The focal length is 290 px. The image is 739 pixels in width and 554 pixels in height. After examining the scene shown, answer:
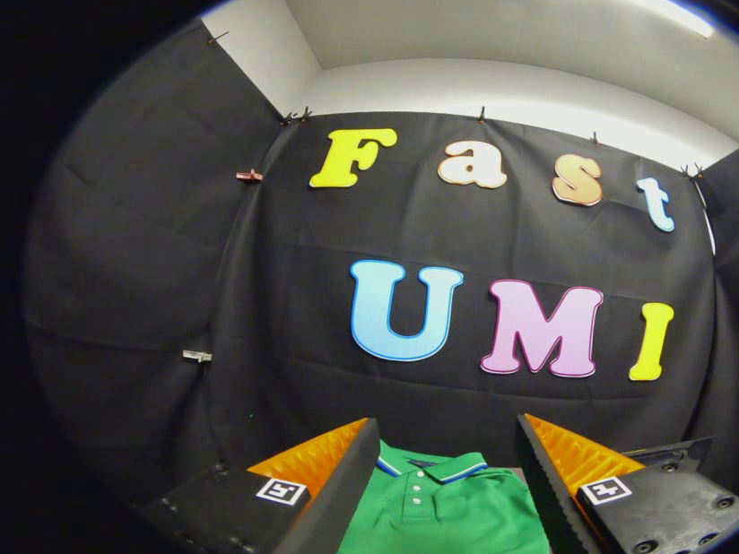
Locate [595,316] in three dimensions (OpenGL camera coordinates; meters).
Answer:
(0.696, -0.137, -0.714)

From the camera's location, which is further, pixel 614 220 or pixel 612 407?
pixel 614 220

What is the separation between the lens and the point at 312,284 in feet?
3.235

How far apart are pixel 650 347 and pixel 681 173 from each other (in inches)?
42.31

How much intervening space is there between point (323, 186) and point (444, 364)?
85.5 cm

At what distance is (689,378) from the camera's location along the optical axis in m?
0.522

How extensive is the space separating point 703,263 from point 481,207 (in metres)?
1.041

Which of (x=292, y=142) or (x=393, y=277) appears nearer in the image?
(x=393, y=277)

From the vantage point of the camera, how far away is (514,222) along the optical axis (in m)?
0.870

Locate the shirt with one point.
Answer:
[439,537]

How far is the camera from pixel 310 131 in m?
1.234

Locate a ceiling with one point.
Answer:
(499, 17)

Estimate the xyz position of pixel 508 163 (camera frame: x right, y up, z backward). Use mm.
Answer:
(484, 504, -939)

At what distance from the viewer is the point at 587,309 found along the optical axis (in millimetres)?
726

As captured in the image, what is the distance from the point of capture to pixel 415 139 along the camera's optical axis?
3.505 feet

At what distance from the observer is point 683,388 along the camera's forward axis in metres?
0.520

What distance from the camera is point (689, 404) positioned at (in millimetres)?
485

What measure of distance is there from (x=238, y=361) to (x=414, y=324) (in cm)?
68.0
